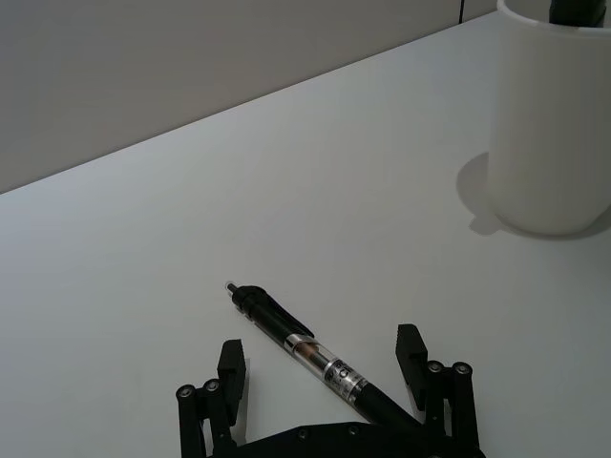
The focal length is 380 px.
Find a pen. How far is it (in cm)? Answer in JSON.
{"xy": [251, 300], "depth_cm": 20.9}
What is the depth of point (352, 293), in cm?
22.0
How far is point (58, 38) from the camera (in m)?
0.296
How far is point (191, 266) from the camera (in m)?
0.248
